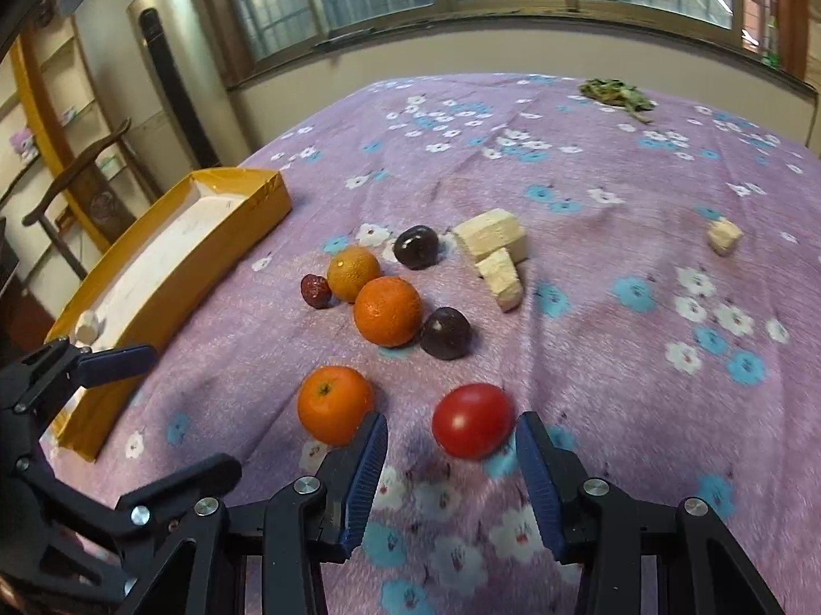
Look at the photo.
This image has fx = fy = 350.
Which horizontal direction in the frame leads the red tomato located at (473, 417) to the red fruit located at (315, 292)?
left
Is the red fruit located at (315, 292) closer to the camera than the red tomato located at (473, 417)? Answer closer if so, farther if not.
farther
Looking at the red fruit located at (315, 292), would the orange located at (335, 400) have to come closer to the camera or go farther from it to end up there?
farther
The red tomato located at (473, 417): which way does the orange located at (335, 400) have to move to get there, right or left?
right
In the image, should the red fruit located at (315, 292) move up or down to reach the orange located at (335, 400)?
down
